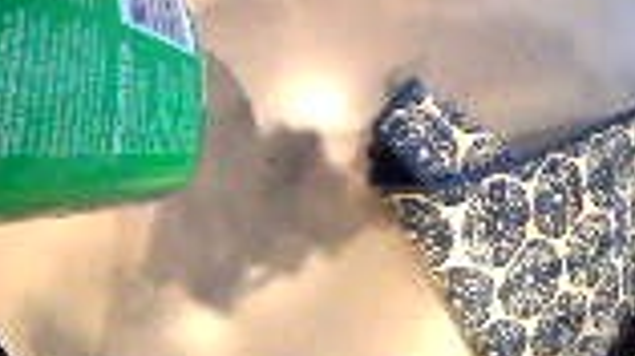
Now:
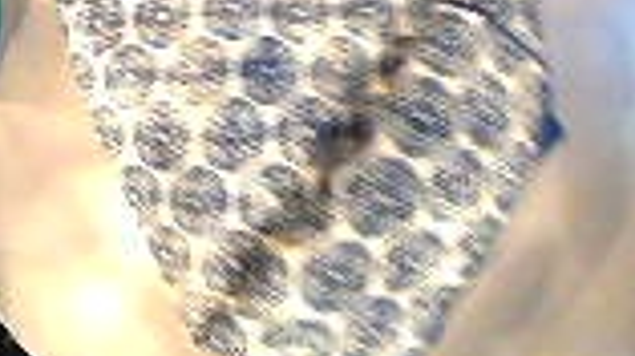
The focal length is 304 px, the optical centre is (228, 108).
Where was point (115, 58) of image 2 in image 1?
[515, 263]
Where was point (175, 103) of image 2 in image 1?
[574, 291]
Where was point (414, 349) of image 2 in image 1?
out of view
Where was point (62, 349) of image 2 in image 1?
out of view
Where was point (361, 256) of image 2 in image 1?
out of view
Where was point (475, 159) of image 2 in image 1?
out of view
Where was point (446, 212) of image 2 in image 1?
out of view
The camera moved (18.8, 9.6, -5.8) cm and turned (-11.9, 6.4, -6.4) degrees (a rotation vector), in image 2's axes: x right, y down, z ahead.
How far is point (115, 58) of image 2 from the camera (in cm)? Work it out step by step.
Match in image 1: (515, 263)
Lens distortion: too large to triangulate
Estimated depth ≈ 18.3 cm
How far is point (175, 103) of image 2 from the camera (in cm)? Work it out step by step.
Match in image 1: (574, 291)
Lens distortion: too large to triangulate
Estimated depth ≈ 17.3 cm
